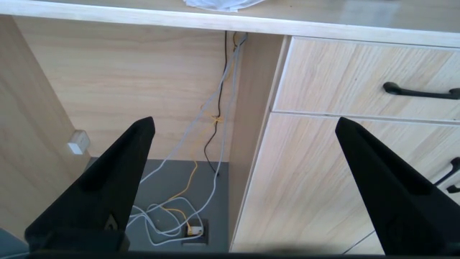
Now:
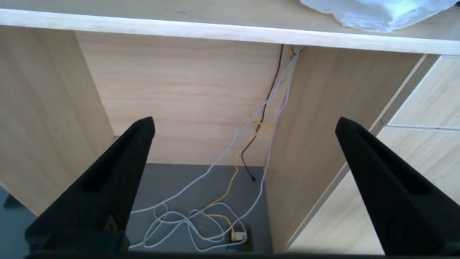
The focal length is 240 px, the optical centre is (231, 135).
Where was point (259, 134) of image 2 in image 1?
[218, 129]
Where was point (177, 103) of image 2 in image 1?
[132, 97]
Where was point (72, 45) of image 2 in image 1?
[12, 34]
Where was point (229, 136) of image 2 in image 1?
[189, 130]
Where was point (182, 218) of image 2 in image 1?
[140, 212]
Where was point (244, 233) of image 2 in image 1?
[201, 227]
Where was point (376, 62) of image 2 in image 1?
[271, 48]
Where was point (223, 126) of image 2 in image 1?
[181, 121]
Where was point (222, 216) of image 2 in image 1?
[178, 210]
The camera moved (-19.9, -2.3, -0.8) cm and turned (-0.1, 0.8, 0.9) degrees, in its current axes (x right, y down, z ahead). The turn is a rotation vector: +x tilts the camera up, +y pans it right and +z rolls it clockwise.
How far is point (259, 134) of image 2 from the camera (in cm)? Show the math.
Same point in image 1: (218, 129)
Lens distortion: small
Corrected for the turn = (218, 129) rotated by (0.1, -0.8, -0.9) degrees = (215, 129)
Disparity in x = 215 - 259 = -44 px
Pixels from centre = 215 - 231 = -16 px
Depth = (focal length * move right - pixels from centre * move ahead) / disparity = (240 * (-19.9) - (-16) * (-0.8)) / (-44) = (-4776 - 12.8) / (-44) = -4788.8 / (-44) = 108.8 cm
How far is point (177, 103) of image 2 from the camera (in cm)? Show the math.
Same point in image 1: (132, 97)
Lens distortion: small
Corrected for the turn = (132, 97) rotated by (0.1, -0.8, -0.9) degrees = (127, 98)
Disparity in x = 127 - 177 = -50 px
Pixels from centre = 127 - 231 = -104 px
Depth = (focal length * move right - pixels from centre * move ahead) / disparity = (240 * (-19.9) - (-104) * (-0.8)) / (-50) = (-4776 - 83.2) / (-50) = -4859.2 / (-50) = 97.2 cm
